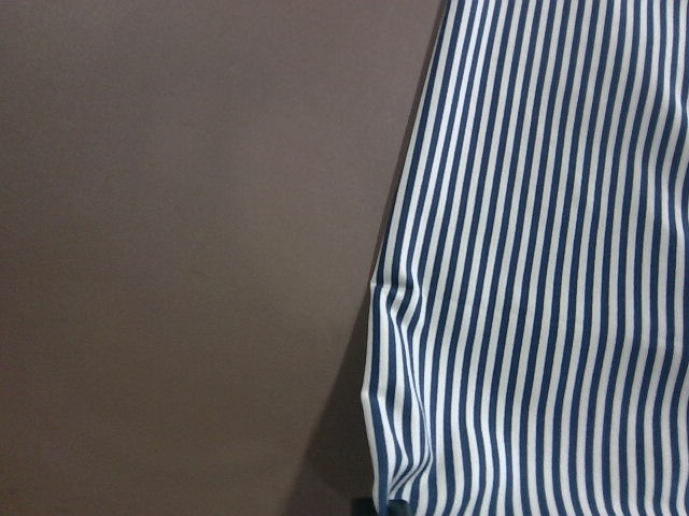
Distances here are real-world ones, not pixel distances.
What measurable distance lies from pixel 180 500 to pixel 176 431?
0.087ft

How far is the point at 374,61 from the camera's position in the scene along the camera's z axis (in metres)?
0.226

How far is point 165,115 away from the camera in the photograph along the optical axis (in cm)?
22.2

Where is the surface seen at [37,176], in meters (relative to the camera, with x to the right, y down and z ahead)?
(-0.135, -0.037, 0.218)

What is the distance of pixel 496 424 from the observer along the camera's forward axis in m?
0.205

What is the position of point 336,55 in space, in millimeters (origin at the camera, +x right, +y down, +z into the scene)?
(-4, -93, 226)

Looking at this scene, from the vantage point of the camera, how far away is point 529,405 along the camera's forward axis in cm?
20.9

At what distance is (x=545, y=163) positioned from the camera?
222 millimetres

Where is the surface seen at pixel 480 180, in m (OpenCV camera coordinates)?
(0.059, -0.035, 0.219)

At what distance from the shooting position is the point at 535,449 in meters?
0.206

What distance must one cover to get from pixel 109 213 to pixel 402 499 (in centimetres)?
16.9

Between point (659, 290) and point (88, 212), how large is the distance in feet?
0.817

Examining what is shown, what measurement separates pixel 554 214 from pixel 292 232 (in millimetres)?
115

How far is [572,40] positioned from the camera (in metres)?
0.228

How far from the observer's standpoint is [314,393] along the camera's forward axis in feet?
0.673

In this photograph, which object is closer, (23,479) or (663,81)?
(23,479)

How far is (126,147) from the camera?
8.67 inches

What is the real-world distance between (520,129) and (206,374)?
17.2 centimetres

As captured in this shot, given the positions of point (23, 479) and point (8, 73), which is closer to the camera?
point (23, 479)

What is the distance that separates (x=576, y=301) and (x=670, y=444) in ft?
0.229
